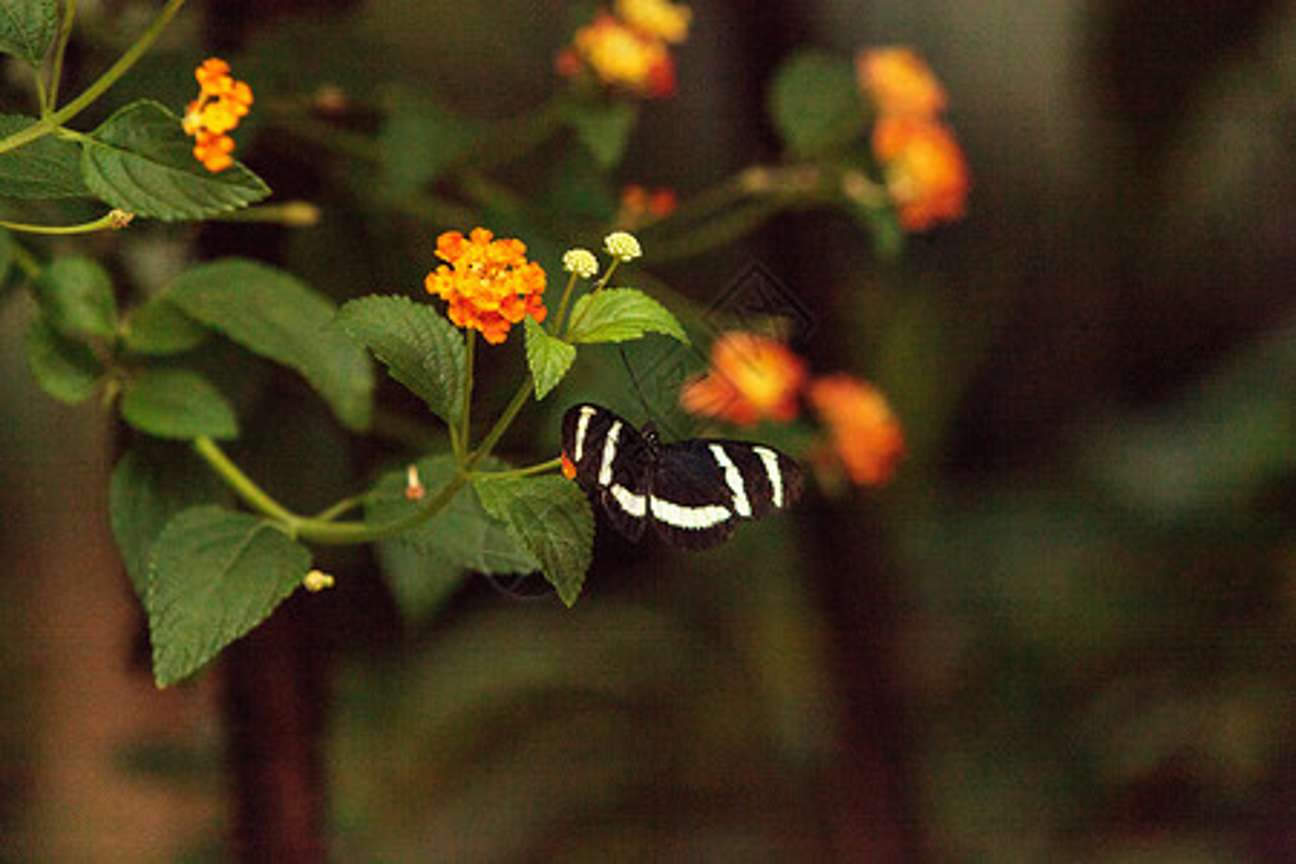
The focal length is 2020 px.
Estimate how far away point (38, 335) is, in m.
0.60
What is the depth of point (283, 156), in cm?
73.6
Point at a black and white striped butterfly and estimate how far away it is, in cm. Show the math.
Pixel: (675, 479)
Opposite edges: (563, 453), (790, 502)
Span in the image = sqrt((790 - 563)^2 + (502 - 453)^2) = 232 px
Actual span ≈ 5.9 cm
Distance from the camera = focal length * actual span / span in the image = 2020 * 5.9 / 232 = 51.4 cm
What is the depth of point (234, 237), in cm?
71.6
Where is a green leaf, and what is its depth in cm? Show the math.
Pixel: (280, 329)
Opposite edges: (191, 269), (372, 390)
Span in the image = sqrt((372 - 191)^2 + (390 - 269)^2) = 218 px
Actual span ≈ 6.6 cm
Distance from the camera = focal length * actual span / span in the image = 2020 * 6.6 / 218 = 61.2 cm
